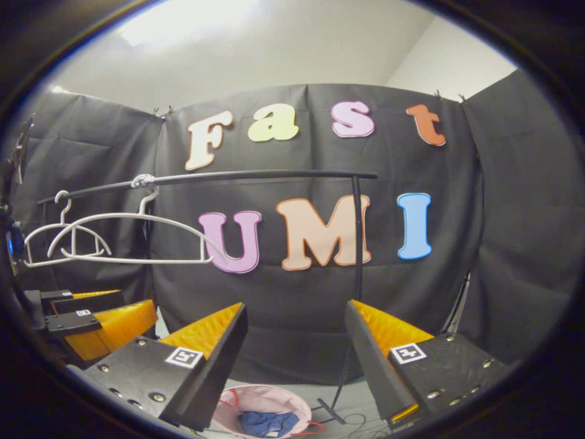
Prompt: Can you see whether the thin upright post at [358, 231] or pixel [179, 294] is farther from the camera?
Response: pixel [179, 294]

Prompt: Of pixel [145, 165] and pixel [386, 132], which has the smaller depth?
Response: pixel [386, 132]

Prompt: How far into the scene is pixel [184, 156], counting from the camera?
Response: roughly 34.9 inches

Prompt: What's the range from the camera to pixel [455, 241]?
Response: roughly 24.9 inches

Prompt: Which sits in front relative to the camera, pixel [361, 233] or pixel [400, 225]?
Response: pixel [361, 233]

